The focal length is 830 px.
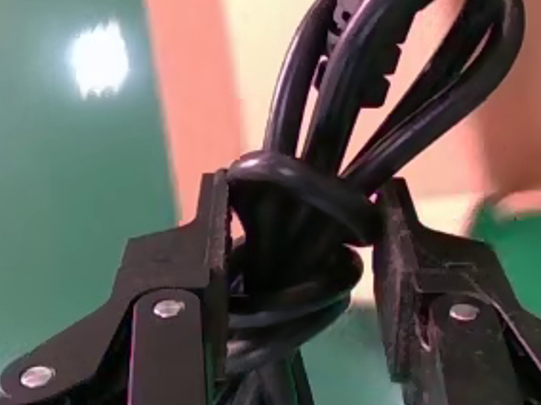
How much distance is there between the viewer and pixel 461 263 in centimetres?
14.0

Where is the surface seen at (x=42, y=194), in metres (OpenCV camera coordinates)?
(-0.171, -0.006, 0.619)

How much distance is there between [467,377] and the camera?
0.11m

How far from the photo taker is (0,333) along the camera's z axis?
67.7 centimetres

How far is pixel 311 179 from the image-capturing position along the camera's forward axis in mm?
152

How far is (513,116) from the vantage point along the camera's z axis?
379 millimetres

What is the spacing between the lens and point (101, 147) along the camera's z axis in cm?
57.3

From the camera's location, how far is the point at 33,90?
610 mm

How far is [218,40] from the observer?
0.49 metres

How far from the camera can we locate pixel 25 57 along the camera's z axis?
2.003 ft
